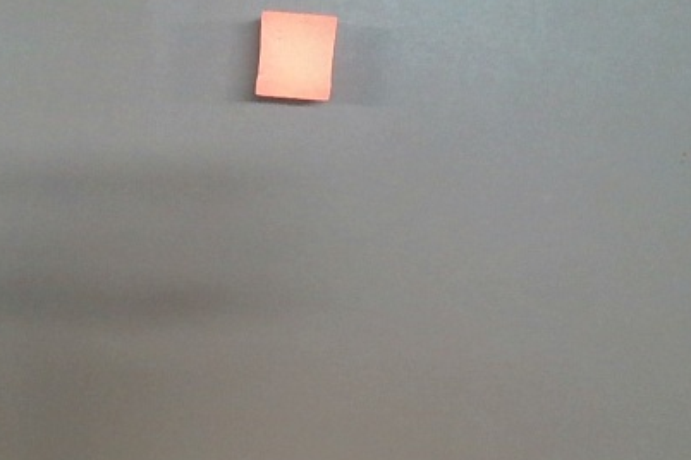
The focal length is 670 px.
Ignore everything else; how wide is the orange block near (x=298, y=42) (m)? Just the number. Answer: 0.057
Depth estimate for the orange block near (x=298, y=42), please. Use m. Just the number. Answer: 0.521
